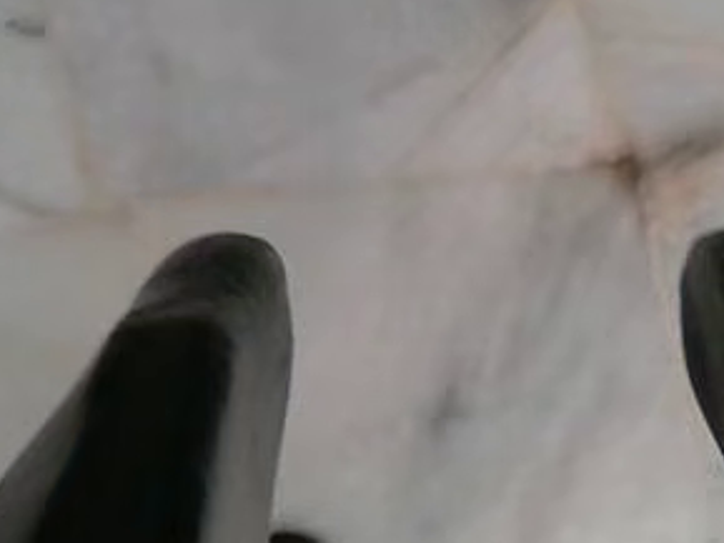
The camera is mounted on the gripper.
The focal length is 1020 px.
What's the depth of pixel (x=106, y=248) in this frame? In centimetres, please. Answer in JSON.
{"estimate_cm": 73.5}
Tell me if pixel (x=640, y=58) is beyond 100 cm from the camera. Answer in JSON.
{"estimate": false}
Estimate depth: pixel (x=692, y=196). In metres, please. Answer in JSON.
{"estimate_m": 0.715}
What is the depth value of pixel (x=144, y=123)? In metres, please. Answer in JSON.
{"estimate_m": 0.758}
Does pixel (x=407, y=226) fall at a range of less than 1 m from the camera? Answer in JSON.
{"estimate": true}
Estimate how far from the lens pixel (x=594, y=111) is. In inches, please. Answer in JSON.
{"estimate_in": 28.8}
